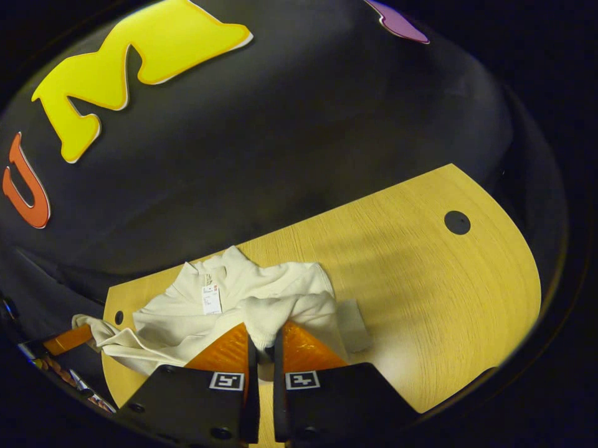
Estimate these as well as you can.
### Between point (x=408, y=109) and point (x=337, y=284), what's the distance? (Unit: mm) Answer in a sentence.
My estimate is 377 mm.

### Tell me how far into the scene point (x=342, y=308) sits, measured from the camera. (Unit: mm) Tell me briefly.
260 mm or so.

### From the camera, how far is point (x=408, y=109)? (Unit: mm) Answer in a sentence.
It's 269 mm away.

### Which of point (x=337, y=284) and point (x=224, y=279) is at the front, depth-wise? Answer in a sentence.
Pretty sure it's point (x=337, y=284).

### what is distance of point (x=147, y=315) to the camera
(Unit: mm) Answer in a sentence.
I'd say 279 mm.

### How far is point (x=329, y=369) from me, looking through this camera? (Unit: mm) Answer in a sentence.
That's 67 mm.

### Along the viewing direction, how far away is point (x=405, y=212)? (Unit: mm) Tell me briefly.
Estimated at 343 mm.

